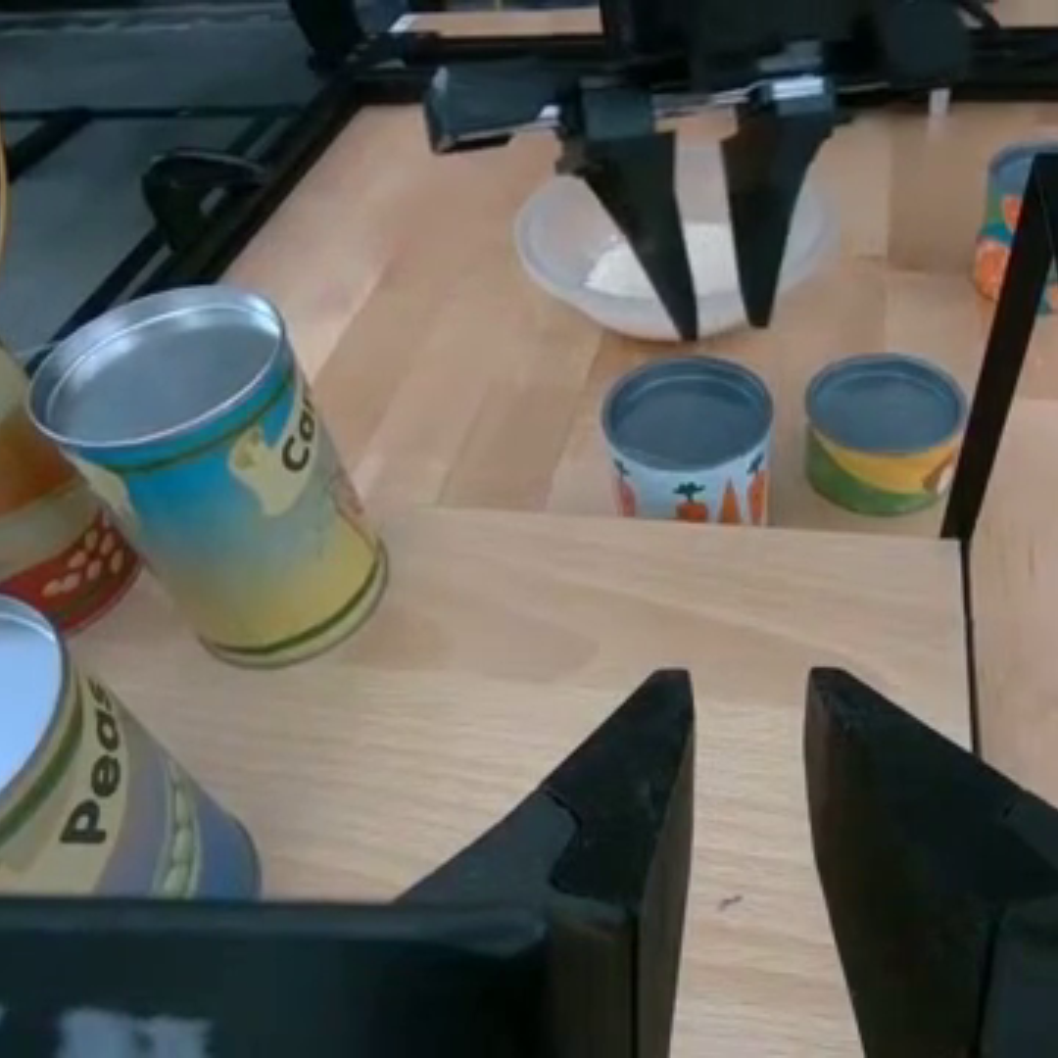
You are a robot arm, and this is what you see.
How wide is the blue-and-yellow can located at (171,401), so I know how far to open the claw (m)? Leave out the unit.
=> 0.058
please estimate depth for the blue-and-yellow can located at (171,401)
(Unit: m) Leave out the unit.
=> 0.253
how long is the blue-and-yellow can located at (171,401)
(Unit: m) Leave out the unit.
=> 0.113
